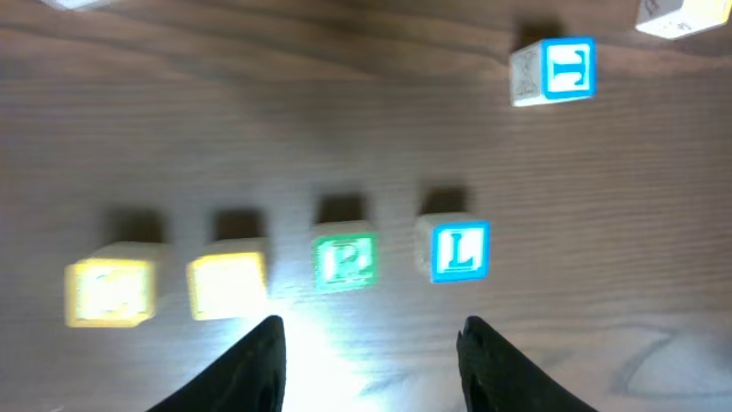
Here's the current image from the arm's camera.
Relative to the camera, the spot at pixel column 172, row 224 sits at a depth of 7.7 inches.
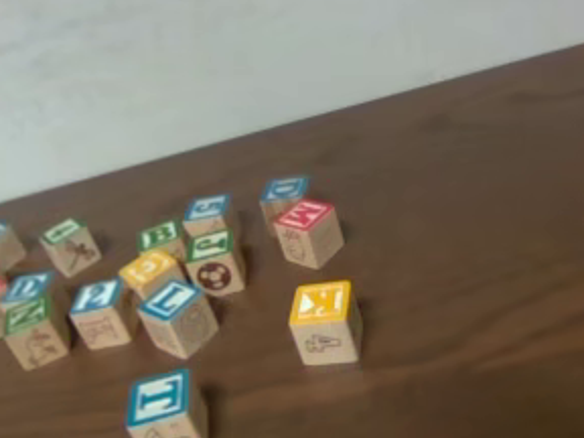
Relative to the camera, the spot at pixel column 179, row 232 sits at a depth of 17.6 inches.
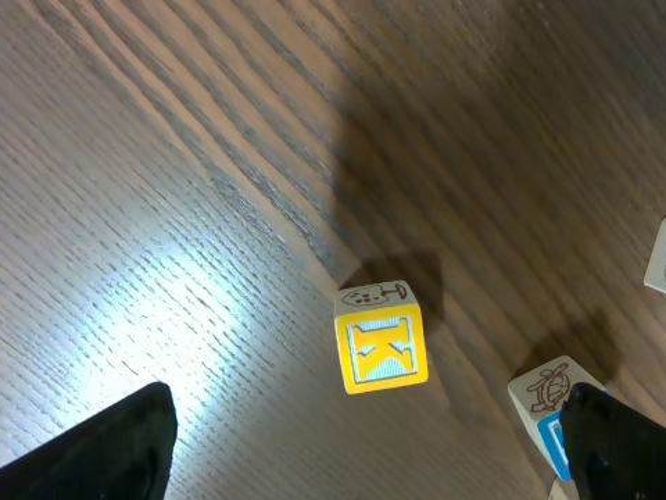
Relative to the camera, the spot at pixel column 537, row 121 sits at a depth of 6.6 inches.
